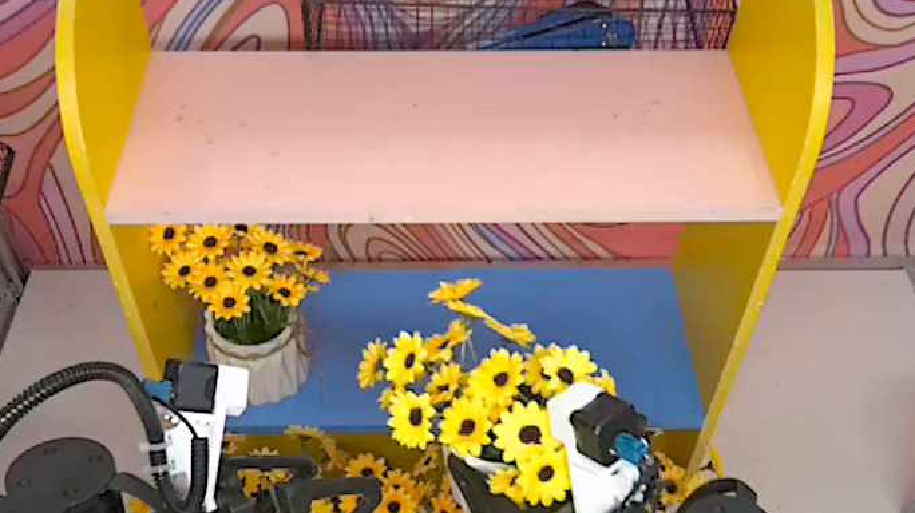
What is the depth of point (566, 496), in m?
0.598
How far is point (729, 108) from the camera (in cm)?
78.1
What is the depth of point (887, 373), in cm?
112.7
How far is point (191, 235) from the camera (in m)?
0.808
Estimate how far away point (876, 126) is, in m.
1.126
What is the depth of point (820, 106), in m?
0.651
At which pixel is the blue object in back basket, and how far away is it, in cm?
(589, 27), 89.8 cm
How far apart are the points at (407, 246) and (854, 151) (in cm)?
54.6
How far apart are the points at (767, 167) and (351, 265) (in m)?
0.645
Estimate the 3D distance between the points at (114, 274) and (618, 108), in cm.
41.4
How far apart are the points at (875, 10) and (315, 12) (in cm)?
57.6
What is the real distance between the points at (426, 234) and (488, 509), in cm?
65.8
